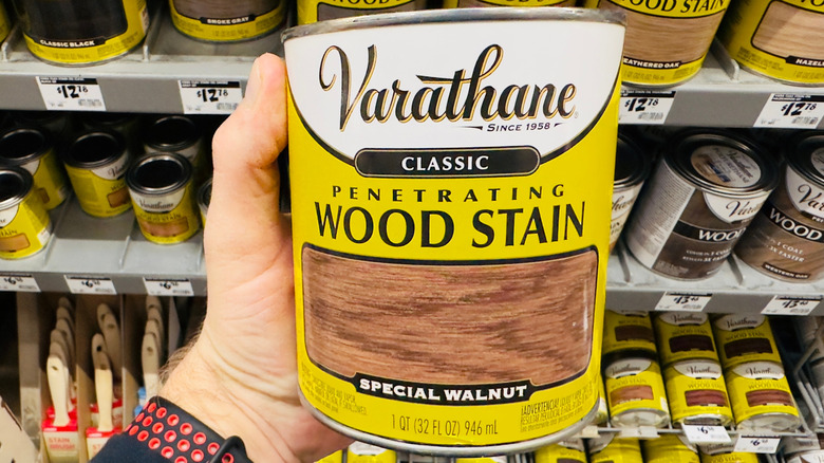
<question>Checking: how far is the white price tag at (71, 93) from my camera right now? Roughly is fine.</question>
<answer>72 cm</answer>
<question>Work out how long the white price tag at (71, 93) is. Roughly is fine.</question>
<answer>5 cm</answer>
